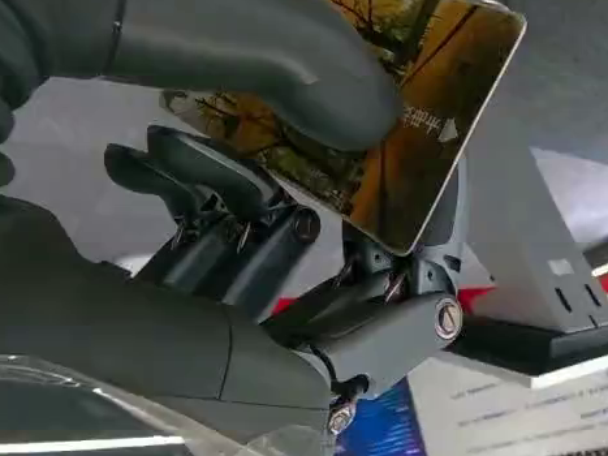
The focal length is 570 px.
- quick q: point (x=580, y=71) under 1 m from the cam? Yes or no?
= no
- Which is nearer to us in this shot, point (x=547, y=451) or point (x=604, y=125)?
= point (x=604, y=125)
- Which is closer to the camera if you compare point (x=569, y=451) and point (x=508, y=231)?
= point (x=508, y=231)
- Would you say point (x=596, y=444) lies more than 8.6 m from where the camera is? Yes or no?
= no
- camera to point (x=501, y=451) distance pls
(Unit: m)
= 4.67
